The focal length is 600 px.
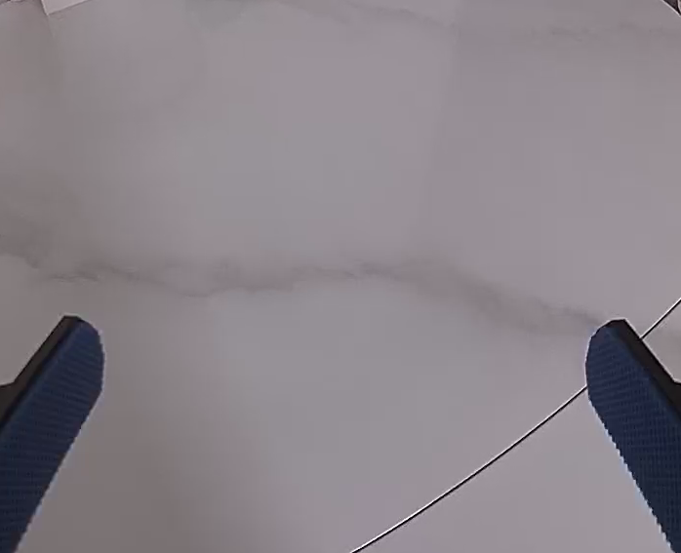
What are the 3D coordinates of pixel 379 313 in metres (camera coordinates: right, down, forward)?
(0.029, 0.029, 0.460)

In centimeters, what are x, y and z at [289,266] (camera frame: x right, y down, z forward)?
(-4.1, -0.8, 47.8)

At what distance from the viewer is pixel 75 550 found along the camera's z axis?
35.0 centimetres

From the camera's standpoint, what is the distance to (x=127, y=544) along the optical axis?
0.356 m

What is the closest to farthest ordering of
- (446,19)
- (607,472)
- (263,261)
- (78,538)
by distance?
(78,538)
(607,472)
(263,261)
(446,19)

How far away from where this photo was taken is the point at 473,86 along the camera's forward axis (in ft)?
1.984

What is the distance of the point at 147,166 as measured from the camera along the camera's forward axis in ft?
1.727

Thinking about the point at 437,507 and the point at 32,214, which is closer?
the point at 437,507

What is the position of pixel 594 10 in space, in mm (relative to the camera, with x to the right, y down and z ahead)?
(352, -352, 707)

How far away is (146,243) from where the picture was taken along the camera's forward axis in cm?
48.2

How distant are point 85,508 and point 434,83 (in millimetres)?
517

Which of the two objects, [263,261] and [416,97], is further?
[416,97]

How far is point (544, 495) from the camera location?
1.265 feet

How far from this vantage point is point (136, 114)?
561mm

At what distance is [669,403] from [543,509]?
13.36 inches

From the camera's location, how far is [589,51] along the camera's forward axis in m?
0.651

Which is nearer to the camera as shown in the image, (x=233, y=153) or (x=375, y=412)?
(x=375, y=412)

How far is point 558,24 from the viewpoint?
0.679m

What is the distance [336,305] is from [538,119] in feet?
0.989

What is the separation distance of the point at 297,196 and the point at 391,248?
0.313 ft

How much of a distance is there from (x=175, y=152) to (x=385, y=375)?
0.283 m

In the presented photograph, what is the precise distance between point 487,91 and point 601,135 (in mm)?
132

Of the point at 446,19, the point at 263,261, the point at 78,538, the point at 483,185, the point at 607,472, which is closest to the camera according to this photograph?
the point at 78,538
